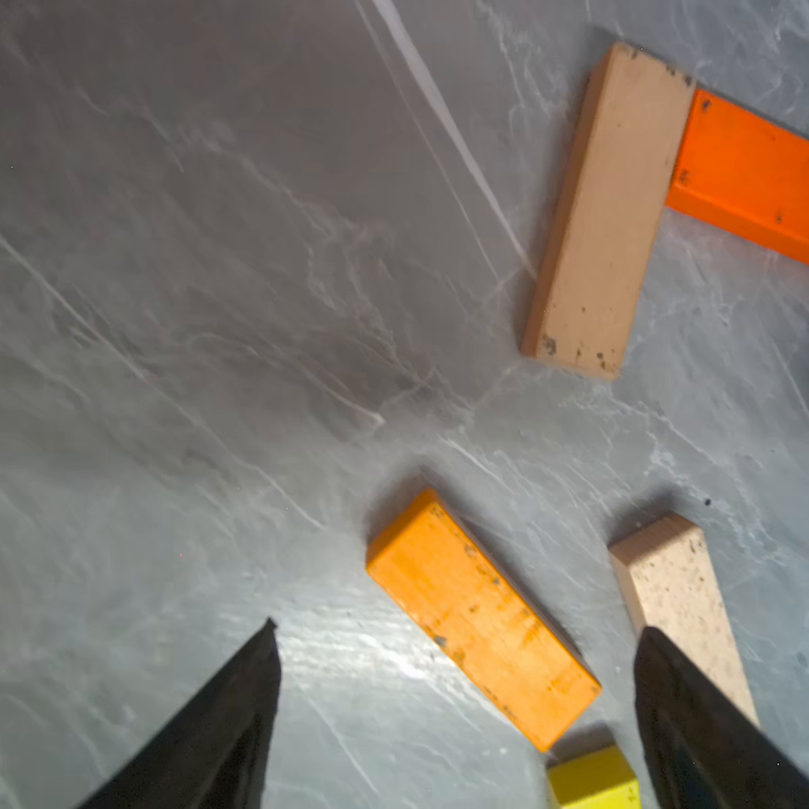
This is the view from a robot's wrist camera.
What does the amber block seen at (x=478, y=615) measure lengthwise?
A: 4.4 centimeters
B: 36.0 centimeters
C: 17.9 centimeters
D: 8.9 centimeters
D
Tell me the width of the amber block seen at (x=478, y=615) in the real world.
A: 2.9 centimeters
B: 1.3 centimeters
A
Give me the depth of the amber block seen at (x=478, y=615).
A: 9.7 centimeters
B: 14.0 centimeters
B
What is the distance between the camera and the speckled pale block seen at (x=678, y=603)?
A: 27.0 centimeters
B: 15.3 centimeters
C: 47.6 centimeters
B
